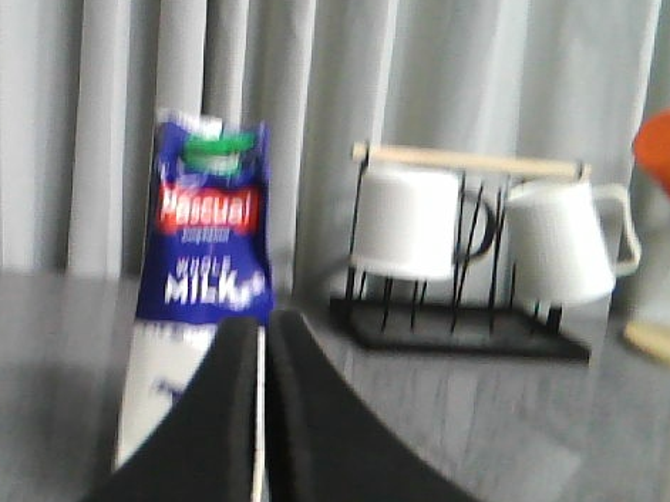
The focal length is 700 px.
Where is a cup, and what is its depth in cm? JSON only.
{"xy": [565, 269], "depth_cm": 63.8}
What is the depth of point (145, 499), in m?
0.067
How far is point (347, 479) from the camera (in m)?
0.070
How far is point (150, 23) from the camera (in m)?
0.766
